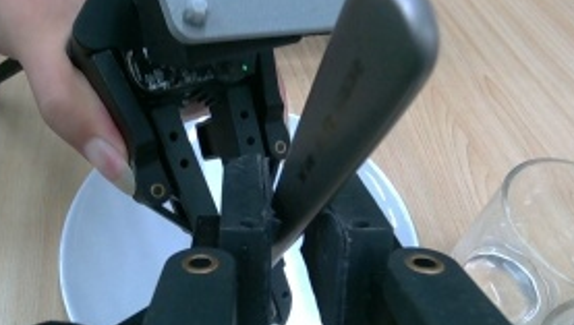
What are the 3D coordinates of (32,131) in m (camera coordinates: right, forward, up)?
(-0.186, 0.311, 0.023)

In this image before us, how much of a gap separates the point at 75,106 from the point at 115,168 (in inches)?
0.97

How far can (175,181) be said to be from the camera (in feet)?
0.526

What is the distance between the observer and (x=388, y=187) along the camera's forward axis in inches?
11.43

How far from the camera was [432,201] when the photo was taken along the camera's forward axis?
320 millimetres

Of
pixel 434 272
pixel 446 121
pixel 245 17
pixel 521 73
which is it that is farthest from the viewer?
pixel 521 73

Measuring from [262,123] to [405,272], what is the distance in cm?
11.9

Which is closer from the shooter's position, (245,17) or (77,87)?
(245,17)

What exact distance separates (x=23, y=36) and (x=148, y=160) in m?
0.067

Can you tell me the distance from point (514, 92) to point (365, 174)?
0.633 feet

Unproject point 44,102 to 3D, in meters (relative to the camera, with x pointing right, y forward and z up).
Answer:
(-0.084, 0.148, 0.021)

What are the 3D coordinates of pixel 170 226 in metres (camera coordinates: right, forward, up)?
(-0.072, 0.273, -0.040)

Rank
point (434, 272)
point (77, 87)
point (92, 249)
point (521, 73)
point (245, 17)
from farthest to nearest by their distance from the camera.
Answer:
1. point (521, 73)
2. point (92, 249)
3. point (77, 87)
4. point (245, 17)
5. point (434, 272)

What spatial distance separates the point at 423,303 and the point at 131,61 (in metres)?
0.125

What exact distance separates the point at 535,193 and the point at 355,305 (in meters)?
0.210

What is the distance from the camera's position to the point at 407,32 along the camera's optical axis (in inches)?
1.99

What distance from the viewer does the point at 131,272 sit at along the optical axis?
249mm

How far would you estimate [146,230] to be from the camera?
266 mm

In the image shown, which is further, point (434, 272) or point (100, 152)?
point (100, 152)

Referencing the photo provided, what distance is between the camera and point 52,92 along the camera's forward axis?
0.483 feet

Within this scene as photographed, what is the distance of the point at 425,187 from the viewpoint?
327 mm

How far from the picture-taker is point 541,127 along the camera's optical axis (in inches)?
15.02

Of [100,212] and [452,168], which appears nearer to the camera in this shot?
[100,212]
